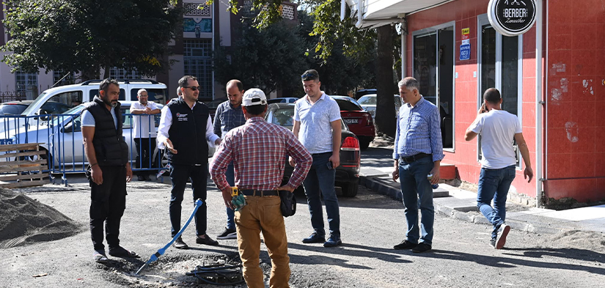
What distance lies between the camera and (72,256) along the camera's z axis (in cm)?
672

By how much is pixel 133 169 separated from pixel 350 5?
726 cm

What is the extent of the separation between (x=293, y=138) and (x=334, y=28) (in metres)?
15.1

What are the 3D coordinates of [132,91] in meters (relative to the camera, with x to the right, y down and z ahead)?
(-4.12, -1.28, 16.62)

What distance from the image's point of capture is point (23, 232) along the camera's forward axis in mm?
7658

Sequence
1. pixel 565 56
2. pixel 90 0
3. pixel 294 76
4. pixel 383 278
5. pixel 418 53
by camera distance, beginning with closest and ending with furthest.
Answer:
pixel 383 278, pixel 565 56, pixel 418 53, pixel 90 0, pixel 294 76

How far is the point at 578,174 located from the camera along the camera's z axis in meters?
9.81

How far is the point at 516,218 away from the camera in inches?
350

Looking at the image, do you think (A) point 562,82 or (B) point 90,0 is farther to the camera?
(B) point 90,0

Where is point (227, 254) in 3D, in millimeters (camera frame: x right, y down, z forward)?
(-744, 1101, 6835)

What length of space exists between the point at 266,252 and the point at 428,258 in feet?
5.21

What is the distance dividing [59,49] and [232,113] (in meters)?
22.1

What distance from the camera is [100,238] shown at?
658 centimetres

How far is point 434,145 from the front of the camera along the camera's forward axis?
6837mm

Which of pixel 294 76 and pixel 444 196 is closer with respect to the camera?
pixel 444 196

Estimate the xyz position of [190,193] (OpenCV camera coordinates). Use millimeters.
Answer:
(-1856, 825, 11366)

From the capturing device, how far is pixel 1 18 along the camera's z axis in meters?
38.6

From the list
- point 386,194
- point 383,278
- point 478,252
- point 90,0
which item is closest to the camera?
point 383,278

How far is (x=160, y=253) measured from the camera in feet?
20.7

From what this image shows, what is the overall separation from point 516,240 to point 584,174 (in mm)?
2717

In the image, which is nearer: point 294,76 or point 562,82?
point 562,82

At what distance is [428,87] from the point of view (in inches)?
538

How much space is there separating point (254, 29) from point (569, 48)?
96.9 feet
